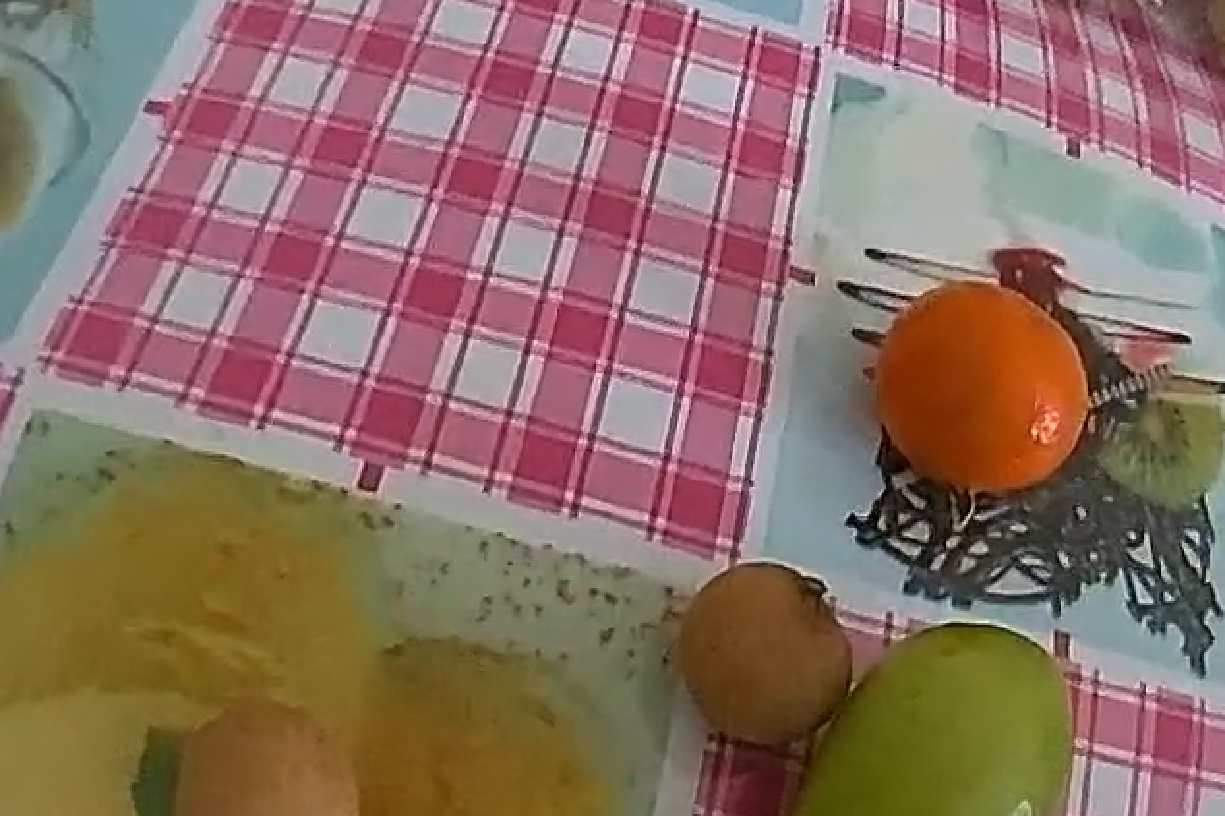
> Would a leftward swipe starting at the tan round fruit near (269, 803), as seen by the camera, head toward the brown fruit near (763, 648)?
No.
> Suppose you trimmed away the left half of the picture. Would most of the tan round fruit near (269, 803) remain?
No.
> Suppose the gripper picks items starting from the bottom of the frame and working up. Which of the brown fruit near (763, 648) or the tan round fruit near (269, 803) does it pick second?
The brown fruit.
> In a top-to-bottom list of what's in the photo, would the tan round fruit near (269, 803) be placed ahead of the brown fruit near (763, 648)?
No.
